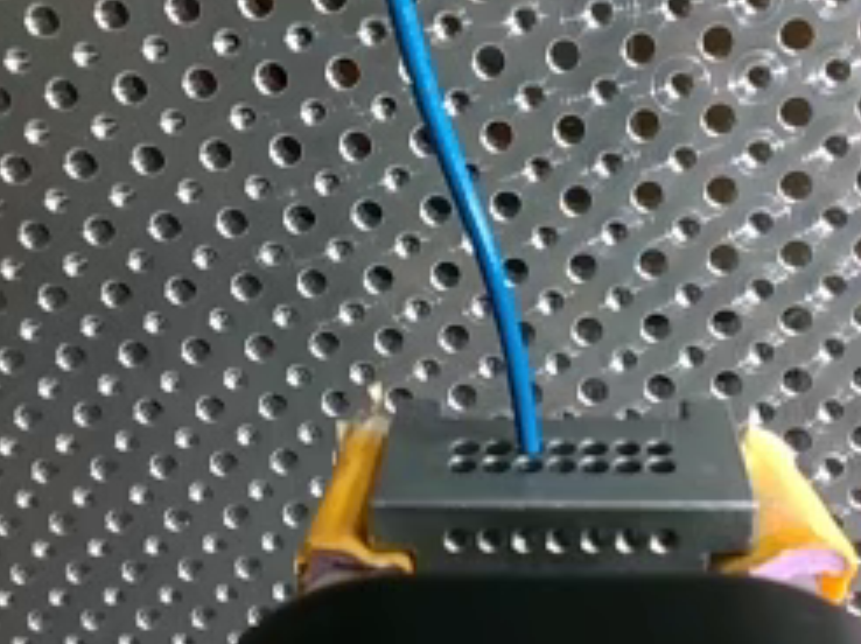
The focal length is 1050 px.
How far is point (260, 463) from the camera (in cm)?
33.7
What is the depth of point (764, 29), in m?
0.272
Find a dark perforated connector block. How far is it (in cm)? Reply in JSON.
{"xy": [631, 498], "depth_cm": 11.0}
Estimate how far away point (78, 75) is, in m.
0.291
